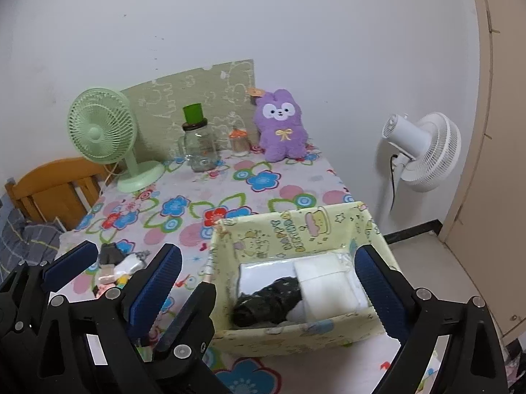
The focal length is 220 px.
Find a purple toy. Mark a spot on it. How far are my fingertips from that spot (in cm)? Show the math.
Where the fingertips would meet: at (269, 246), depth ≈ 12.9 cm
Purple toy: at (278, 115), depth ≈ 59.5 cm
Forward = object depth − fingertip depth = 59.5 − 12.9 = 46.6 cm
Right of the fingertips ≈ 2.9 cm
Down from the fingertips ≈ -22.7 cm
Distance = √(forward² + right² + down²) = √(46.6² + 2.9² + (-22.7)²) = 51.9 cm
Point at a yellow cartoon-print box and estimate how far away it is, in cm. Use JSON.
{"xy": [334, 228], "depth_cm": 28.8}
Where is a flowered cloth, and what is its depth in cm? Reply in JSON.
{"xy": [179, 210], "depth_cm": 47.2}
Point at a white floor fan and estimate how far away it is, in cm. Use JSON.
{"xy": [429, 144], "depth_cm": 57.0}
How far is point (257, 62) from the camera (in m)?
0.60
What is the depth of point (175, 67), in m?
0.57
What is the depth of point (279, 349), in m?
0.18
